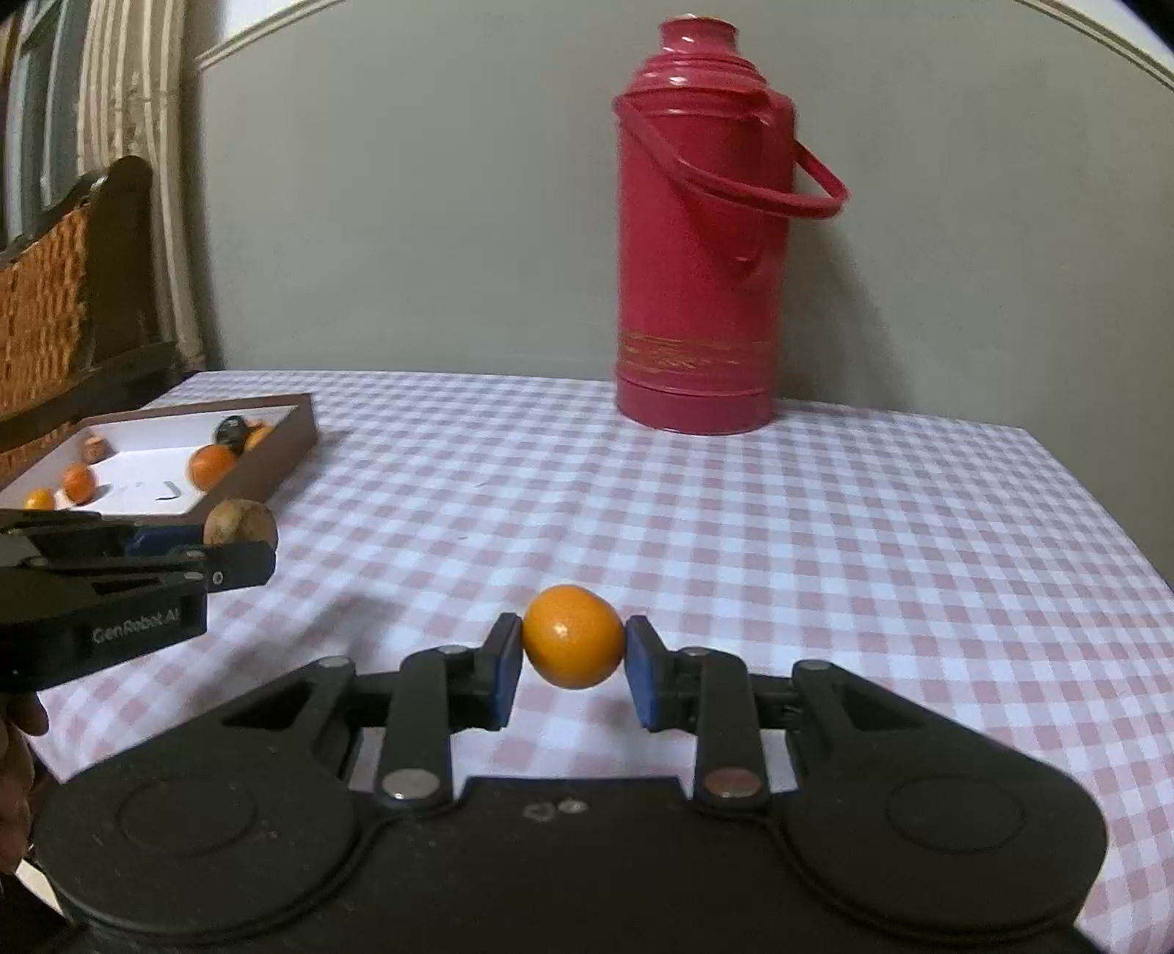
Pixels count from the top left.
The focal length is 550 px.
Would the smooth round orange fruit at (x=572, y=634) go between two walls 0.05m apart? yes
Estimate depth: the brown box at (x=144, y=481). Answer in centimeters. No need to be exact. 39cm
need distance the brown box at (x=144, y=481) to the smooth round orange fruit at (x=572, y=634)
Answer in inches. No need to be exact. 19in
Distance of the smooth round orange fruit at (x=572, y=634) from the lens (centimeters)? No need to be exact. 13cm
